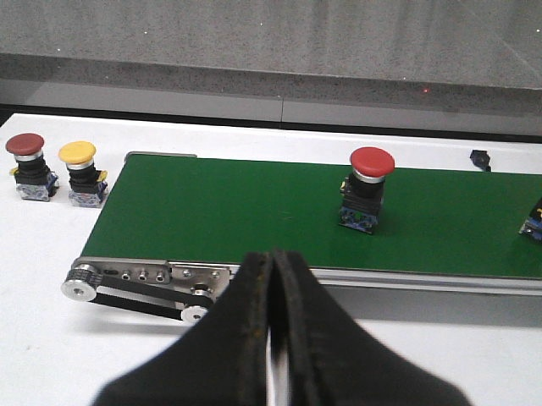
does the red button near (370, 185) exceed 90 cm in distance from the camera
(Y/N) N
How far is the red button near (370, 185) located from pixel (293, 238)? around 8.5 cm
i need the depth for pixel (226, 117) around 65.3 cm
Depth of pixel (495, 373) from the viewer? around 36.6 cm
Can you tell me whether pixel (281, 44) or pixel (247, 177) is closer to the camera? pixel (247, 177)
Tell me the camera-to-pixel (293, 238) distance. around 38.2 cm
